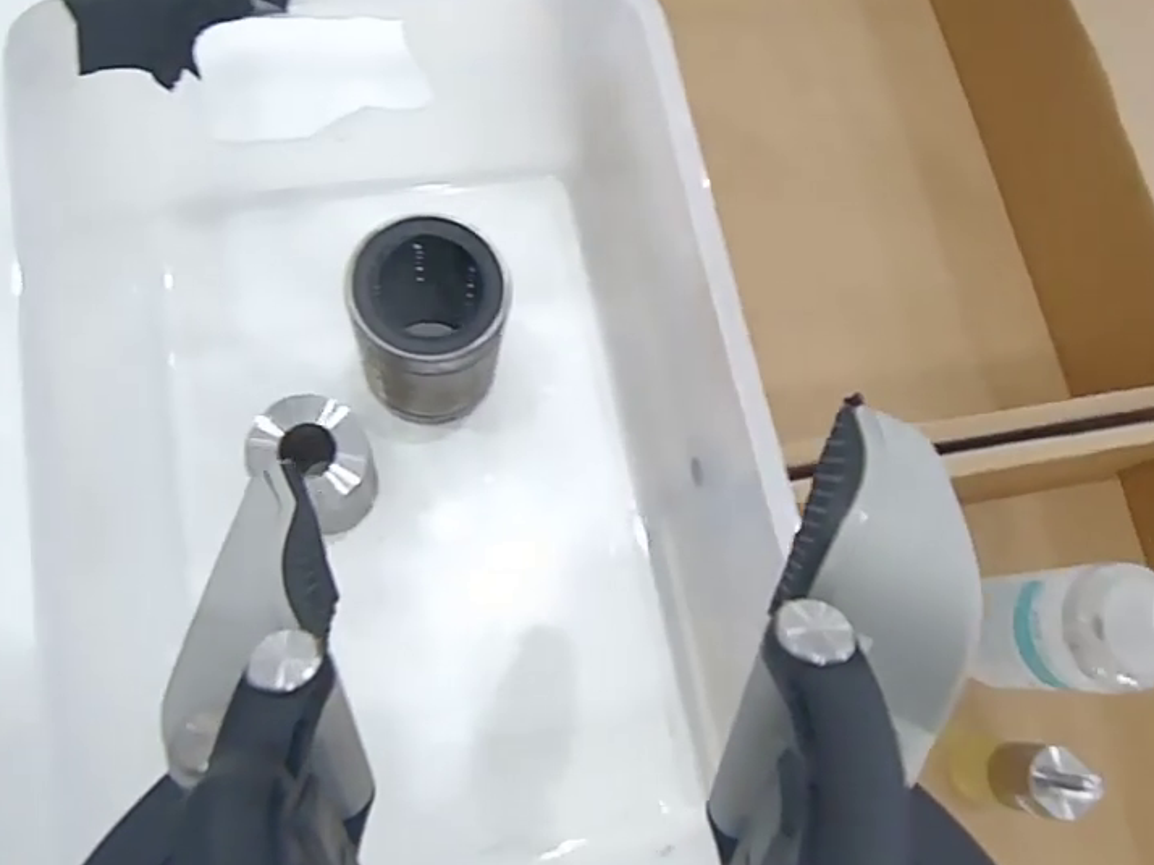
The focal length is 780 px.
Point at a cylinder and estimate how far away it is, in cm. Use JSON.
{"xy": [430, 291], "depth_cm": 27.8}
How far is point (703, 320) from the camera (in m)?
0.24
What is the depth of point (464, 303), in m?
0.28
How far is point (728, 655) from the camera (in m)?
0.26
